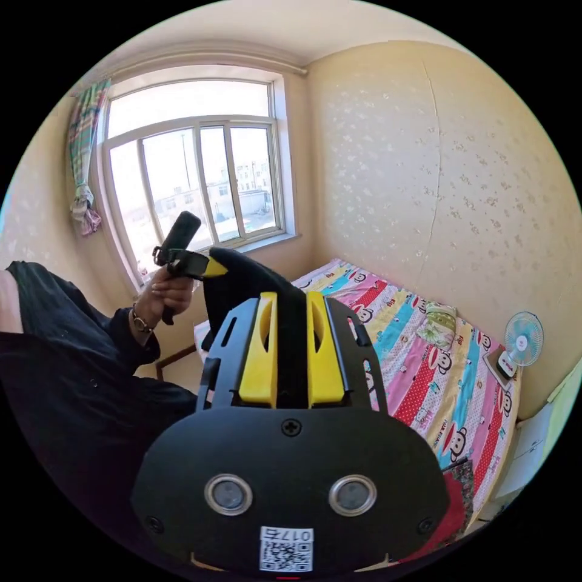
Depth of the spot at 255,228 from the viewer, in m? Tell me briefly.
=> From the lens, the spot at 255,228 is about 2.307 m away.
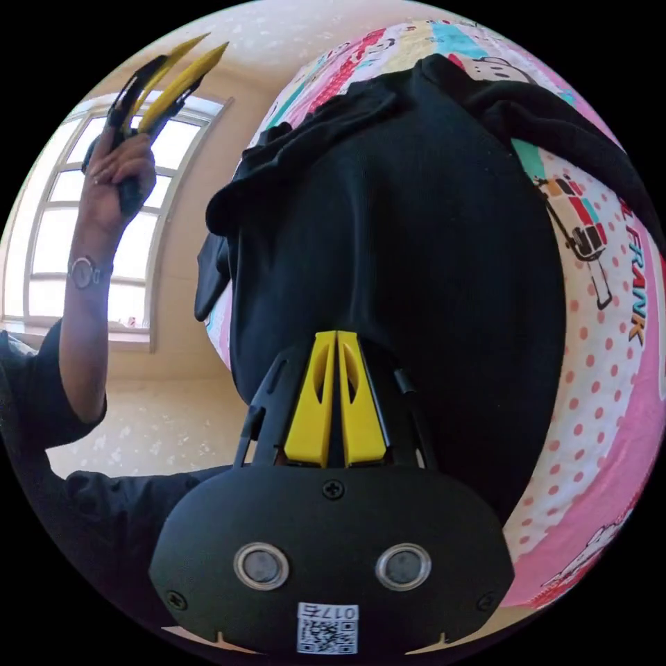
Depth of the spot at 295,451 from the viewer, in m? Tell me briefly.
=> From the lens, the spot at 295,451 is about 0.061 m away.
